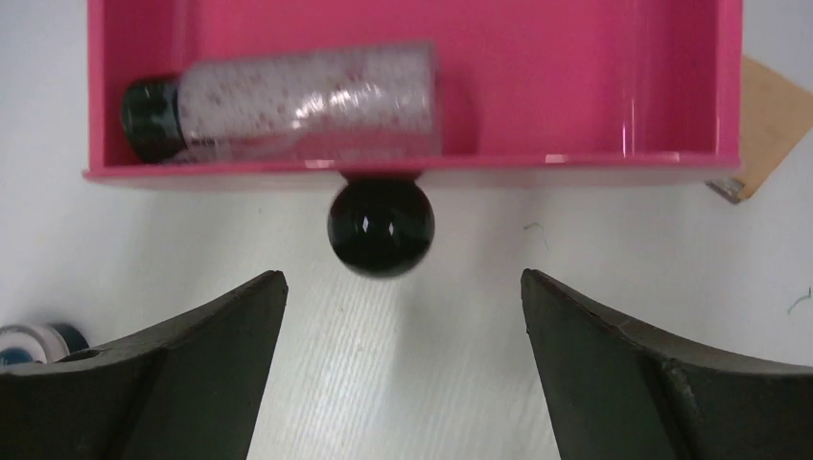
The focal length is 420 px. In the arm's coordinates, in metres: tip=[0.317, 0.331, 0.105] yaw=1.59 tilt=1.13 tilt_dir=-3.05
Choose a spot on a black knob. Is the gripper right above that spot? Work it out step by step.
Black knob: pixel (382, 218)
Spot straight below the gripper: (399, 278)
Offset right in the picture ~ 0.003 m
Offset up in the picture ~ 0.010 m
Picture right, in the arm's axes = (cos(yaw), sin(yaw)) = (cos(1.59), sin(1.59)) = (-0.019, 1.000)
Picture up, in the arm's axes = (-sin(yaw), cos(yaw)) = (-1.000, -0.019)
Move = offset right * picture right + offset up * picture up = 0.003 * (-0.019, 1.000) + 0.010 * (-1.000, -0.019) = (-0.010, 0.003) m
New position = tip + move = (0.317, 0.331) + (-0.010, 0.003) = (0.307, 0.334) m
Distance to move = sqrt((-0.010)**2 + 0.003**2) = 0.010 m
Lined up (within 0.02 m)? 0.010 < 0.02, so yes
